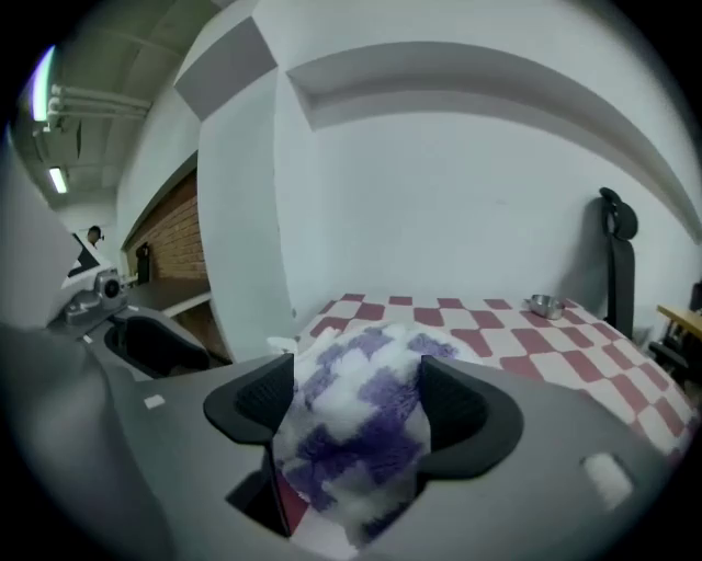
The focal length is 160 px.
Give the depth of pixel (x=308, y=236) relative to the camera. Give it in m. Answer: 0.476 metres
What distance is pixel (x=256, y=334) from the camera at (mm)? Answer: 514 millimetres
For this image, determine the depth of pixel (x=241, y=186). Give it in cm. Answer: 36.4 centimetres
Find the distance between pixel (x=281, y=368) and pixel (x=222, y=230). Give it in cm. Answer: 54.8 centimetres
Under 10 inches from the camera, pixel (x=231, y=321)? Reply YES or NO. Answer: NO
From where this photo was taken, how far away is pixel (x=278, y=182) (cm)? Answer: 35.1 centimetres
